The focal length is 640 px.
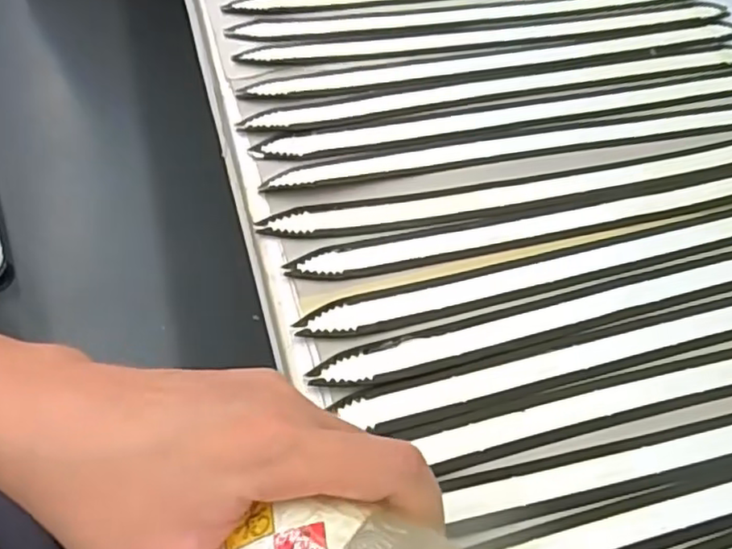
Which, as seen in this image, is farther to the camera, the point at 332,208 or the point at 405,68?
the point at 405,68

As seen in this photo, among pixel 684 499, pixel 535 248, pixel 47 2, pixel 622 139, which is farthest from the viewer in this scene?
pixel 47 2

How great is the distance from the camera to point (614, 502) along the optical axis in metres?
0.42

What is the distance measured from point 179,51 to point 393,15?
1.46 meters

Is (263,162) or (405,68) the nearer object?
(263,162)

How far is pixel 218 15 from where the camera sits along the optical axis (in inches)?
26.06

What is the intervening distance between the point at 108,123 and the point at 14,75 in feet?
1.12

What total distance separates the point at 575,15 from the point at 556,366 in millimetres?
439

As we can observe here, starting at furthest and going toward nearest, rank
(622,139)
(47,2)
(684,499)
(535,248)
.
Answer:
1. (47,2)
2. (622,139)
3. (535,248)
4. (684,499)

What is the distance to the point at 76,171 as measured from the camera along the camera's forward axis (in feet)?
6.96

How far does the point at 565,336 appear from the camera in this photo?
0.49 metres

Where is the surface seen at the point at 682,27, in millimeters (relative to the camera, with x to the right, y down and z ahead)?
(352, -274, 701)

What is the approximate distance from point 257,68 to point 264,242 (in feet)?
0.67

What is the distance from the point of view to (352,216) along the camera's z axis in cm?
53.9

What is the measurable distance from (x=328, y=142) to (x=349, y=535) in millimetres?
438

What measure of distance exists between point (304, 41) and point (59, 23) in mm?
1671

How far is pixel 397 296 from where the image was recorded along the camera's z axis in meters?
0.50

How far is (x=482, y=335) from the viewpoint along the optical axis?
487mm

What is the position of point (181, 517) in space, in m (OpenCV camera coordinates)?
(-0.055, 0.072, 0.192)

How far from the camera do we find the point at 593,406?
459mm

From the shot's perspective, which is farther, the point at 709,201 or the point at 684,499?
the point at 709,201

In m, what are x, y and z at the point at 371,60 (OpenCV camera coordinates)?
(0.006, -0.216, 0.646)

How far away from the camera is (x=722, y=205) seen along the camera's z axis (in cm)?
56.5
